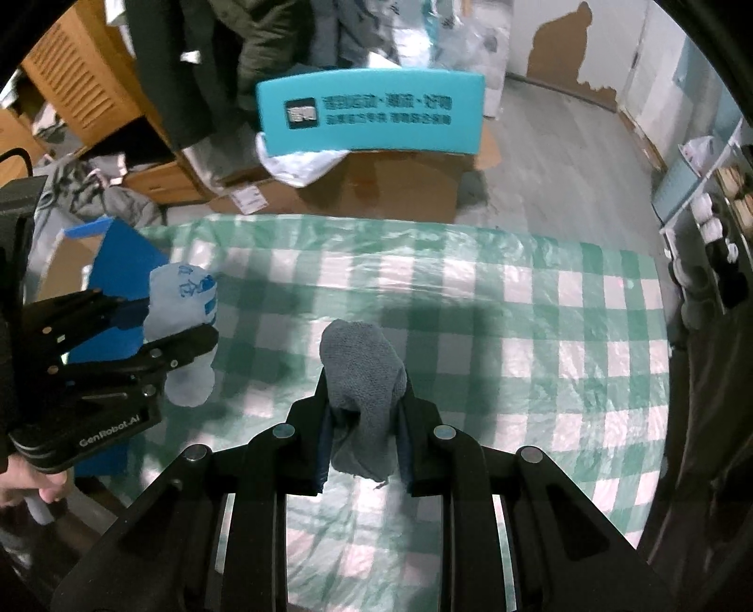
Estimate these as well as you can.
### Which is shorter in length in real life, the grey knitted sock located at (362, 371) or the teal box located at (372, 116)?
grey knitted sock

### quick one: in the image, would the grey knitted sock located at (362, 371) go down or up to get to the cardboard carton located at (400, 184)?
up

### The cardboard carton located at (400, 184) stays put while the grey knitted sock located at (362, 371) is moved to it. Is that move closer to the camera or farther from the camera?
farther

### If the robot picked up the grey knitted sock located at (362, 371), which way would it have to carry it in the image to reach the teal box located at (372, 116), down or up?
up

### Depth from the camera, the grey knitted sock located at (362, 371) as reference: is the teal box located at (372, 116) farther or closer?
farther

